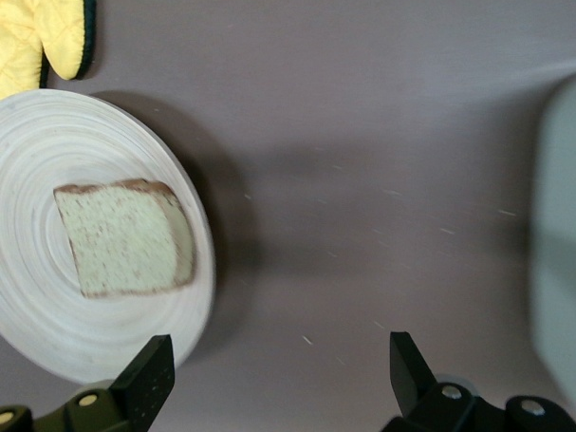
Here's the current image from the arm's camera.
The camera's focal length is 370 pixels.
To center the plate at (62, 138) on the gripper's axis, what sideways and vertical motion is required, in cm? left by 21.9; up by 10.2
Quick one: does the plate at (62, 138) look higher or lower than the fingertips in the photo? higher
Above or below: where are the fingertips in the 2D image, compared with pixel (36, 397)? above
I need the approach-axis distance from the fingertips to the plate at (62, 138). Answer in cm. 19.7
